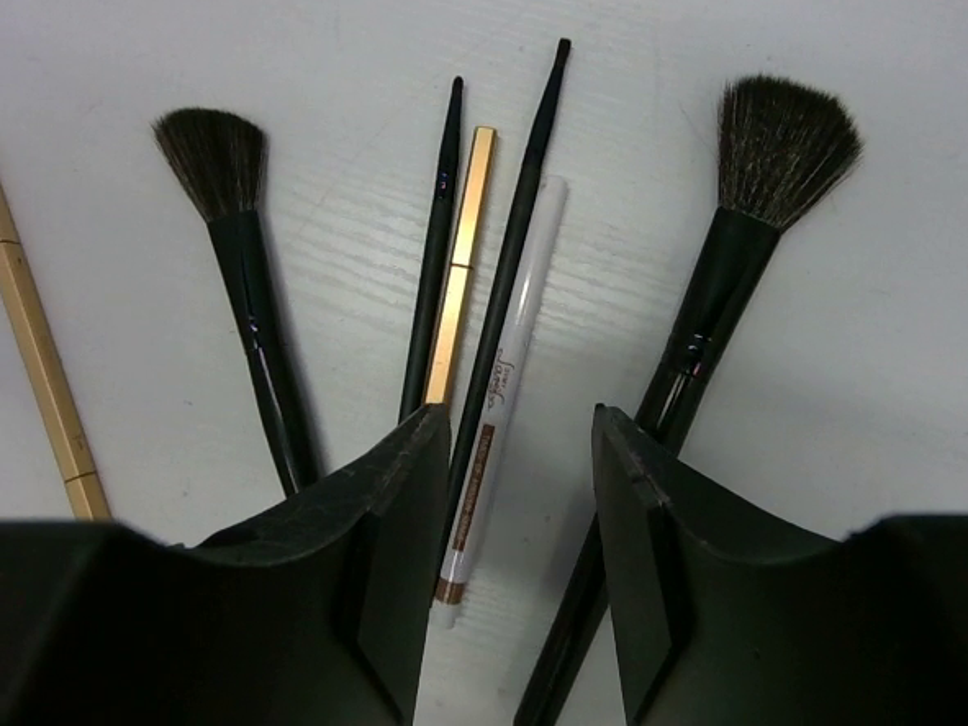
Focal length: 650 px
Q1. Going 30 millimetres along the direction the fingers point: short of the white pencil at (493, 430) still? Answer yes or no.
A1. no

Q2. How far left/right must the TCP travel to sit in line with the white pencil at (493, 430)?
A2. left by 7 millimetres

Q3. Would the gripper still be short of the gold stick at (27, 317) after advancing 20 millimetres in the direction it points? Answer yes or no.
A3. yes

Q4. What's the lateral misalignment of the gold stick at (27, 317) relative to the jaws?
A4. left by 144 millimetres

